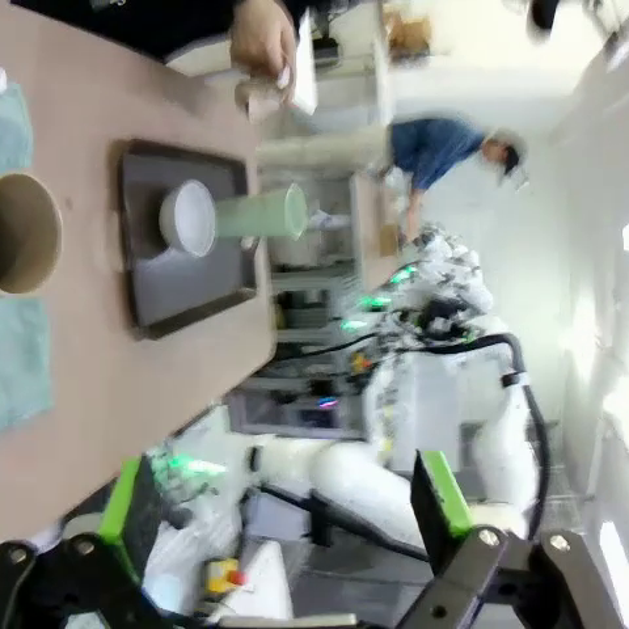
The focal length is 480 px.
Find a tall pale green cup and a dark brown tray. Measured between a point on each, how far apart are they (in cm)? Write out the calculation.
Tall pale green cup: at (275, 212), depth ≈ 76.8 cm
Dark brown tray: at (177, 288), depth ≈ 74.3 cm
Gap across the image ≈ 20.2 cm
Depth gap = 76.8 - 74.3 = 2.5 cm
Straight-line distance = sqrt(gap across the image^2 + depth gap^2) = sqrt(20.2^2 + 2.5^2) = 20.4 cm
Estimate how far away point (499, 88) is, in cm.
383.5
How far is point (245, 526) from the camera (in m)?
1.10
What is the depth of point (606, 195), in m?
3.46
